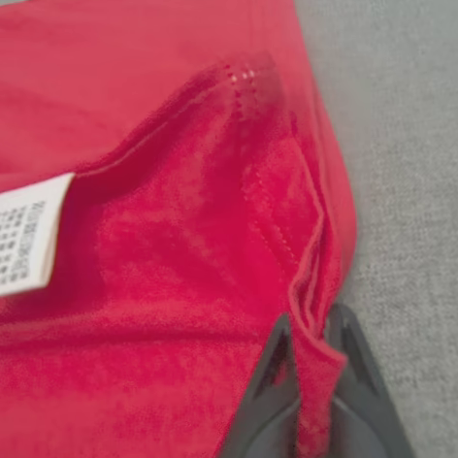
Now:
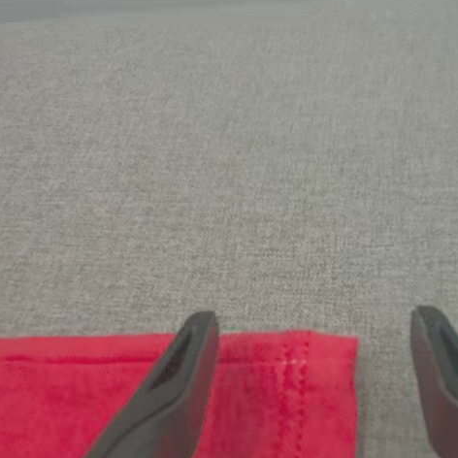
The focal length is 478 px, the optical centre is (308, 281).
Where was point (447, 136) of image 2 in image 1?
out of view
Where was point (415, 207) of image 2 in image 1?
out of view
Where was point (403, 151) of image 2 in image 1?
out of view
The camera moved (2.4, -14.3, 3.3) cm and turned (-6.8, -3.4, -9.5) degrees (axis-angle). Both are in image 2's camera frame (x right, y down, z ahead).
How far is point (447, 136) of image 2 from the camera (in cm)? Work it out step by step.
Match in image 1: out of view, so can't triangulate
Depth by eye ~ 17.7 cm
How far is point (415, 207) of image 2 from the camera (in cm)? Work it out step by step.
Match in image 1: out of view, so can't triangulate
Depth by eye ~ 16.0 cm
